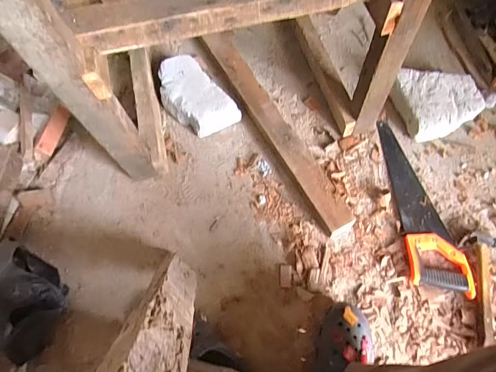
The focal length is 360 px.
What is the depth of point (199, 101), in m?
0.842
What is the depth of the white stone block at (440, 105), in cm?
91.0
